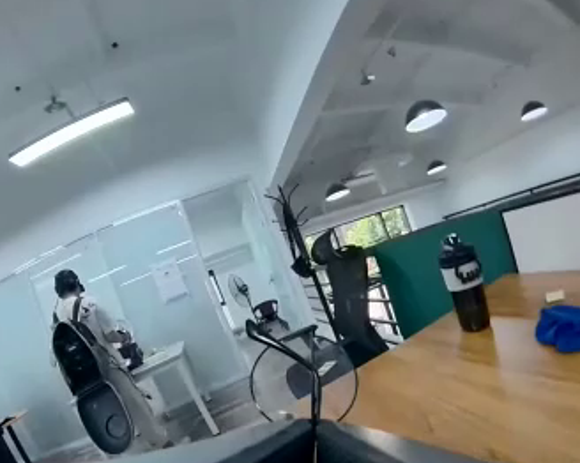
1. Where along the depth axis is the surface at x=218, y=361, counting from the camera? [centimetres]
Maybe 280.7cm.
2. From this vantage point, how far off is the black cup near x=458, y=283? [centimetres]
Around 46.4cm.
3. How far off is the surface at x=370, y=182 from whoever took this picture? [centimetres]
Maybe 541.4cm.
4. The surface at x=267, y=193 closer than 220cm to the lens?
No.
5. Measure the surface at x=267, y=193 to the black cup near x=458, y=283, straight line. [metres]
Straight line: 2.982m.
